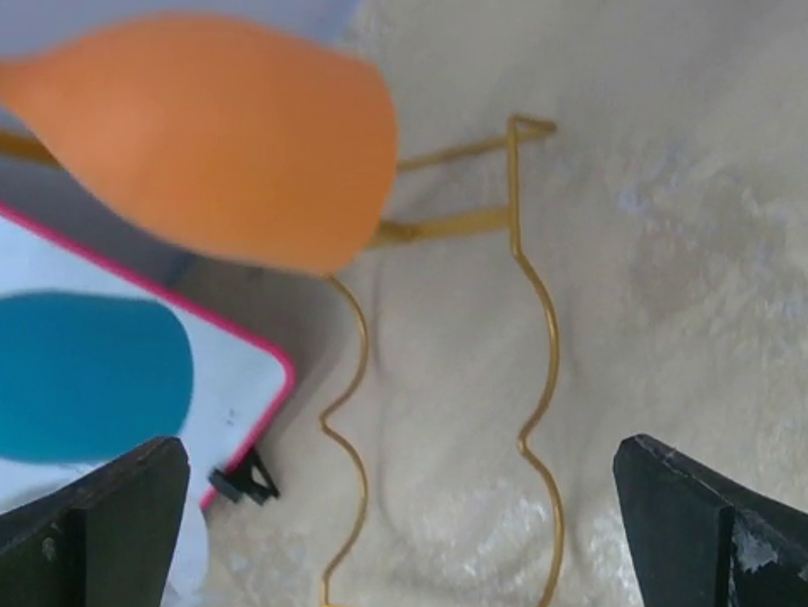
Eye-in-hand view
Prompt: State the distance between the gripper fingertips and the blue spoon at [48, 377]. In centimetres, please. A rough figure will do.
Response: My estimate: 21 centimetres.

